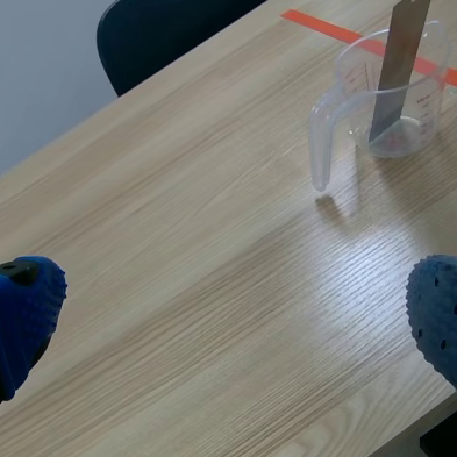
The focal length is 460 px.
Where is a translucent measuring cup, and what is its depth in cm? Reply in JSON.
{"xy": [352, 98], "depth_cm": 36.6}
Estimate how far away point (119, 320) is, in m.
0.425
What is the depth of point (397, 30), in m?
0.334
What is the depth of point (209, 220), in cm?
46.0
